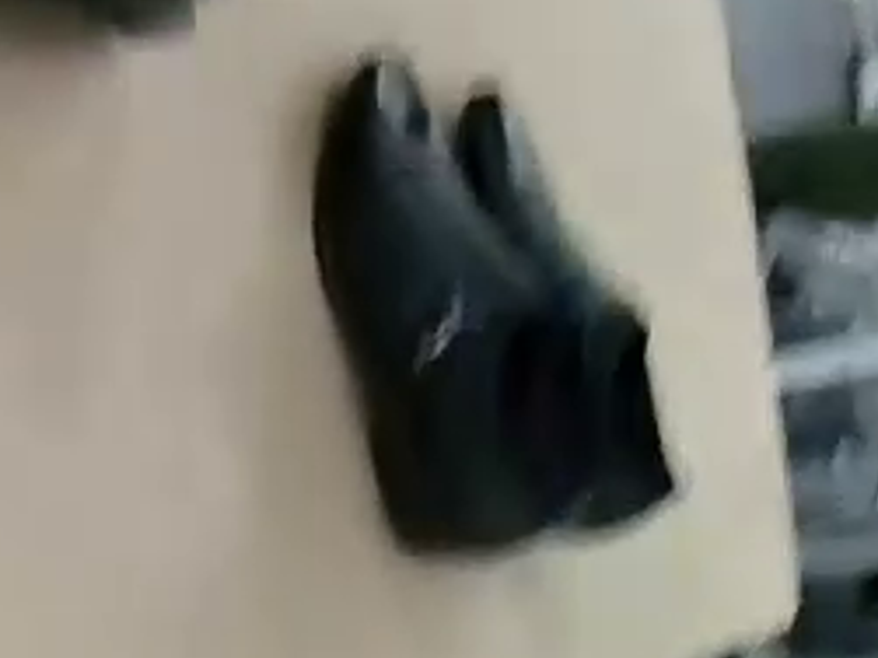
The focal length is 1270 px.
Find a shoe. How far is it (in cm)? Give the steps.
Pixel: (498, 152)
Edges: (508, 109), (639, 515)
Size in the image = √((639 − 508)² + (515 − 109)²) = 427 px
Physical size ≈ 25.5 cm
Distance = focal length × physical size / size in the image = 1270 × 25.5 / 427 = 75.8 cm
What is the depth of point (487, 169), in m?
0.719
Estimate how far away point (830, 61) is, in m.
4.143
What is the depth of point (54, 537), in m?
0.500
